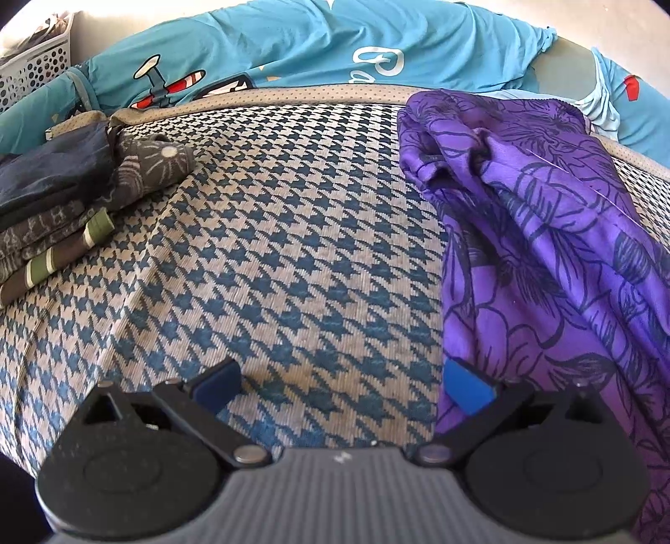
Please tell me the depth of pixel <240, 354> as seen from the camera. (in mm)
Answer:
160 millimetres
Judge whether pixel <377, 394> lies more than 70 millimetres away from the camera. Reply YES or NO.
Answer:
YES
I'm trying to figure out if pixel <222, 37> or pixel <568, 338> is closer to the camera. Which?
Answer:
pixel <568, 338>
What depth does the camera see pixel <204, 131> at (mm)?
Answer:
331 millimetres
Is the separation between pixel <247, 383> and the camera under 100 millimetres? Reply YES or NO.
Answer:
NO
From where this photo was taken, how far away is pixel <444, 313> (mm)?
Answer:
169 millimetres
